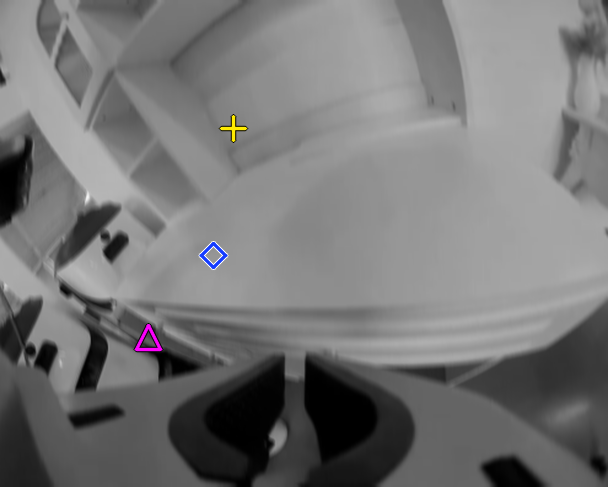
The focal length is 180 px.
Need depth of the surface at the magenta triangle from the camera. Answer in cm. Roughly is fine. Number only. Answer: 55
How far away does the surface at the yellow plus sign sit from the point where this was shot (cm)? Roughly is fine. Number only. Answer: 59
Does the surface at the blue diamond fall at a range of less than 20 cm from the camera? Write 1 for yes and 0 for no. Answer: 0
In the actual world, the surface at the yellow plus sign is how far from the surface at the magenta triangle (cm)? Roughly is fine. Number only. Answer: 88
